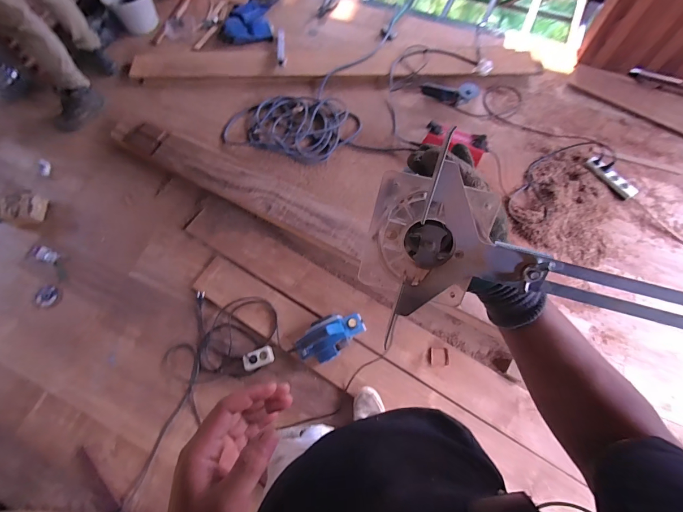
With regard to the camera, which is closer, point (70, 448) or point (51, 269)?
point (70, 448)

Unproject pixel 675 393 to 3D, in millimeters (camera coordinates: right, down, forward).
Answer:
(1190, 489, 1184)

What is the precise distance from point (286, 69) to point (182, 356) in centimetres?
143.7

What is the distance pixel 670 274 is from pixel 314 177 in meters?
1.492

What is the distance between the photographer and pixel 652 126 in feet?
4.958

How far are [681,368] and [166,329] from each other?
1938 mm

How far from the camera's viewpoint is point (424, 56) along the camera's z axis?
1.701 m

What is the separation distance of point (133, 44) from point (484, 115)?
1.898 m

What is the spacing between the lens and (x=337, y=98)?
66.02 inches

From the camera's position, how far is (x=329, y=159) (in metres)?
1.590

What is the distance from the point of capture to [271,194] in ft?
4.663

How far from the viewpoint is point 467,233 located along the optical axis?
228 mm

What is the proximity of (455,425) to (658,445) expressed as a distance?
0.256m

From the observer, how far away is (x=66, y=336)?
1.292 m

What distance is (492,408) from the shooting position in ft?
3.810

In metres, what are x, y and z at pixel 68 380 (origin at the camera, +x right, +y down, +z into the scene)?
(-1.026, 0.467, 1.249)

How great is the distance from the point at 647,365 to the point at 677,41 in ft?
4.559

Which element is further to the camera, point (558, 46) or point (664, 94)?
point (558, 46)

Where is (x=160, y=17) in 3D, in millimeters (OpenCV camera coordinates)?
(-1004, -1320, 1839)

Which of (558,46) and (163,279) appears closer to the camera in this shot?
(163,279)

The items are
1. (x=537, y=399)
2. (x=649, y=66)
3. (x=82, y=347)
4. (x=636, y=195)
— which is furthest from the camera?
(x=649, y=66)

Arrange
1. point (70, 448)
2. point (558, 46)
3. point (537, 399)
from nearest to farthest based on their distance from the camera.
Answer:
1. point (537, 399)
2. point (70, 448)
3. point (558, 46)

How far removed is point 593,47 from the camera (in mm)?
1567
